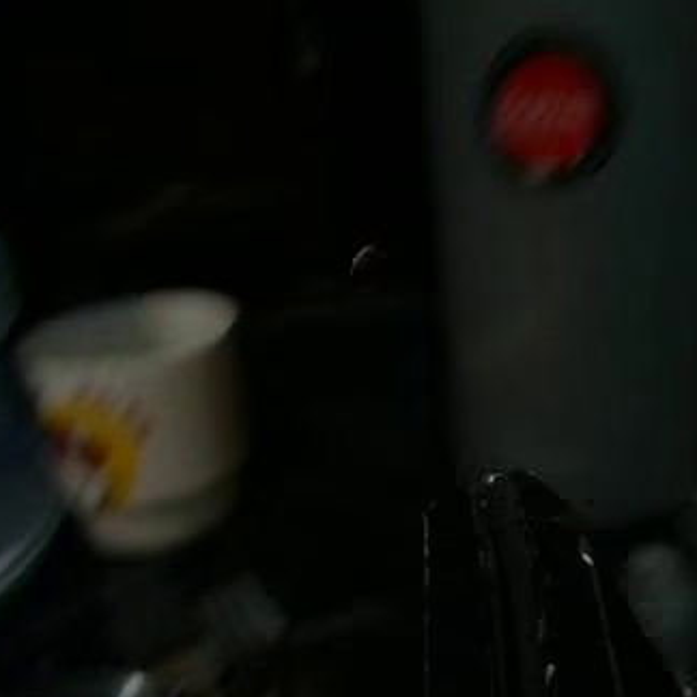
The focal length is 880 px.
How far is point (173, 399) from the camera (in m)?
0.313
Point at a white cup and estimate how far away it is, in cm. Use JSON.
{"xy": [132, 379], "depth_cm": 30.4}
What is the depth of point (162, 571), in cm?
32.3
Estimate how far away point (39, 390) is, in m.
0.306
